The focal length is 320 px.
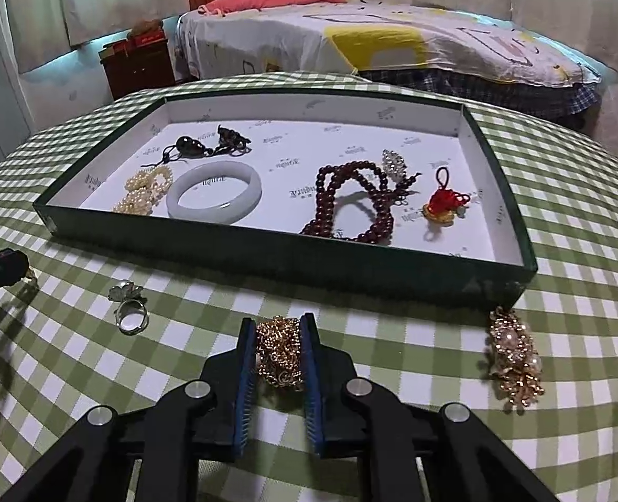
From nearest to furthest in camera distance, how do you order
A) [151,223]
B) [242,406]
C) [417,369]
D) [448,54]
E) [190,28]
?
[242,406] → [417,369] → [151,223] → [448,54] → [190,28]

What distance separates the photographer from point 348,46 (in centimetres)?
46.8

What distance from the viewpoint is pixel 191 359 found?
136 millimetres

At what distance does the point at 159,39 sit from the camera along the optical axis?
1578mm

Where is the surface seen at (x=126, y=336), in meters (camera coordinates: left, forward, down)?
(0.094, 0.144, 0.045)

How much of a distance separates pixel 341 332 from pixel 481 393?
7.4 centimetres

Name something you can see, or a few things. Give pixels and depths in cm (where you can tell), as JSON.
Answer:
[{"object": "gold brooch", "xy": [514, 358], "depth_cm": 11.4}, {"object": "green tray", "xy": [286, 266], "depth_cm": 15.7}, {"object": "gold chain", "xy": [279, 353]}, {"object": "pale bangle", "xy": [215, 193]}]

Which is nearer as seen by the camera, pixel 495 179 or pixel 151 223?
pixel 151 223

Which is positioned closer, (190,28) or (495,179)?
(495,179)

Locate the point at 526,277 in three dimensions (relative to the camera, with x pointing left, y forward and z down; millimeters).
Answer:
(-102, 124, 12)

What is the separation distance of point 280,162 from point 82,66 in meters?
2.482

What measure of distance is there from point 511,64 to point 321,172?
33.60 inches

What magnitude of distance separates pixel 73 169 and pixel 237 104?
0.181m

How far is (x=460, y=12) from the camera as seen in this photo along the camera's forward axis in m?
1.311

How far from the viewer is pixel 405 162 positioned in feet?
0.808

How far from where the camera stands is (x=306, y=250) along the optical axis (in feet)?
0.472

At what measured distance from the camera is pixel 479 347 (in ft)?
0.442

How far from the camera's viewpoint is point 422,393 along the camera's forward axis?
0.122 metres
